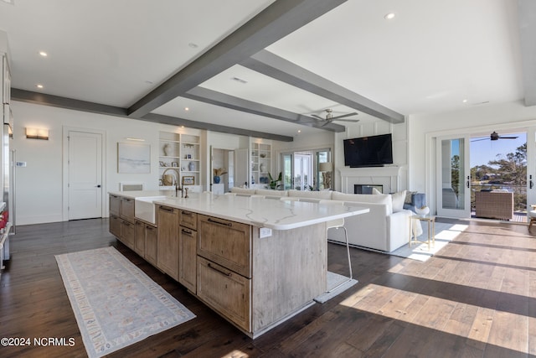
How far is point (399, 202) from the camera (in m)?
4.01
